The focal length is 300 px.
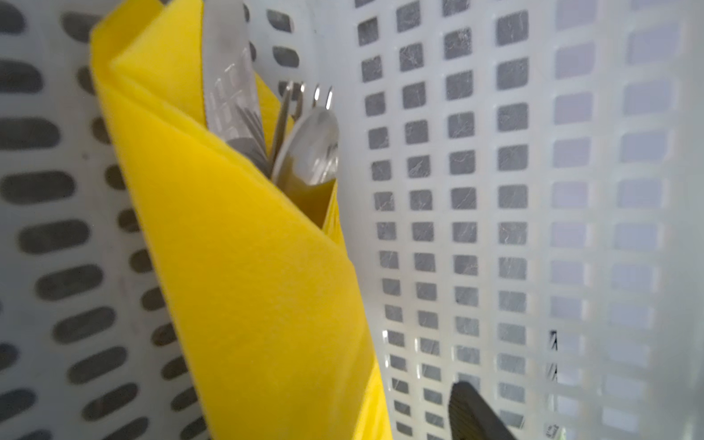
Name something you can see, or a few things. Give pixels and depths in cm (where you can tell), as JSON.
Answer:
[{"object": "spoon bowl", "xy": [313, 148]}, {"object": "knife blade", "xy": [228, 73], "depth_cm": 8.0}, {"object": "paper napkin", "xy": [269, 315]}]

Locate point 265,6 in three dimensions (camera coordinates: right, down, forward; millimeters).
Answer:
(-27, -62, 96)

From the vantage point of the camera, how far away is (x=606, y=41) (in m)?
0.08

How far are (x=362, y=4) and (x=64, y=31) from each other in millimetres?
83

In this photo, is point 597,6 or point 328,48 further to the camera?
point 328,48

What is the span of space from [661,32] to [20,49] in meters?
0.14

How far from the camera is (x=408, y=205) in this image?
0.422 feet

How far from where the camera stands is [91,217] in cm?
7.0

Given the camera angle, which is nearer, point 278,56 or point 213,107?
point 213,107

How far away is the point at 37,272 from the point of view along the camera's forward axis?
0.06m

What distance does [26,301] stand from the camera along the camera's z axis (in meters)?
0.06

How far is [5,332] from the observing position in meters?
0.06

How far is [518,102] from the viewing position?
93mm

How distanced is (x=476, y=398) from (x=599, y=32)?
9.7cm

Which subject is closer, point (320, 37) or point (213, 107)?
point (213, 107)

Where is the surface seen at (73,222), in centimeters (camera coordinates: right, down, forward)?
(-6.2, 0.1, 6.7)

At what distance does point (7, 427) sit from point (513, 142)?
0.468 ft

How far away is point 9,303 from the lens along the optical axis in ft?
0.20
